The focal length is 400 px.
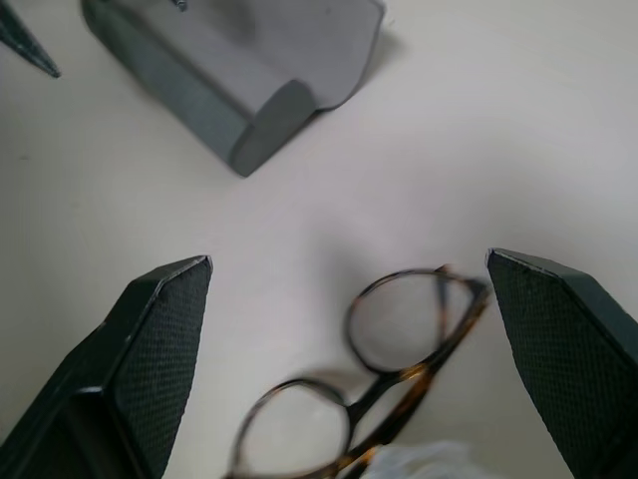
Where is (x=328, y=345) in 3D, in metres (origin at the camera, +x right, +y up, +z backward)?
(0.006, -0.045, -0.167)

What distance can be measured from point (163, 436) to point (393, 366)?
11.1cm

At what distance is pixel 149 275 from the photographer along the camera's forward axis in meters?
0.078

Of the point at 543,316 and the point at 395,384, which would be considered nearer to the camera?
the point at 543,316

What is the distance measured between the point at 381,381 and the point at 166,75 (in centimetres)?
18.3

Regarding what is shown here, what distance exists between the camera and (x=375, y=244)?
184mm

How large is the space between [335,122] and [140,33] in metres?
0.115

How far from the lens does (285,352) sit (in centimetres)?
16.6

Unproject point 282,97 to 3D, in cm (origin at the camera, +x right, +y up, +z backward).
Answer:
(-1.6, 6.9, -19.2)

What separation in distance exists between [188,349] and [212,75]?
0.157 m

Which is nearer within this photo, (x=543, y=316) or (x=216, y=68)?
(x=543, y=316)

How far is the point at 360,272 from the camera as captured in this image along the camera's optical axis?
179 millimetres

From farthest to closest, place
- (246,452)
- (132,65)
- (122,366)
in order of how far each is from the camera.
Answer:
(132,65) > (246,452) > (122,366)

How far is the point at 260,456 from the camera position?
0.497ft

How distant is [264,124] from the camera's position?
0.626 ft

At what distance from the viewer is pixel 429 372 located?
0.159 m

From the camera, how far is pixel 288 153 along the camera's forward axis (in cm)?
21.4

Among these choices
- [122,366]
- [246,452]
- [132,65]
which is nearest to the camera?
[122,366]

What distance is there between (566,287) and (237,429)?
0.131m

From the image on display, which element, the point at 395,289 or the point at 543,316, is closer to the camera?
the point at 543,316

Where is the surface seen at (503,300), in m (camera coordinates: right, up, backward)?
(0.045, -0.015, -0.093)

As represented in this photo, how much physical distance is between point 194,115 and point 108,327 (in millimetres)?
158

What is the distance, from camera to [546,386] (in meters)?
0.075
